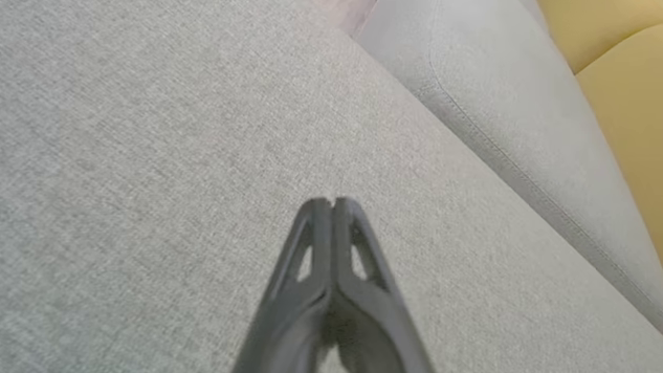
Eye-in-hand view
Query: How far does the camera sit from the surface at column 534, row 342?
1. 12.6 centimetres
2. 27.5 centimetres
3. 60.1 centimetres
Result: 2. 27.5 centimetres
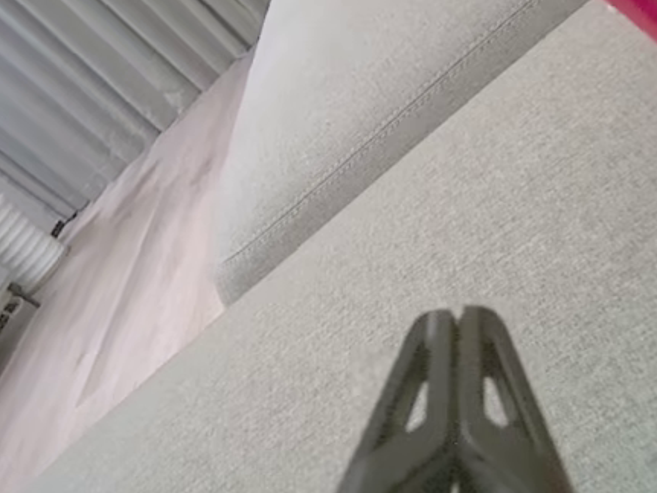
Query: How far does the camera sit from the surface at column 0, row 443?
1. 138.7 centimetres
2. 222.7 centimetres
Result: 2. 222.7 centimetres
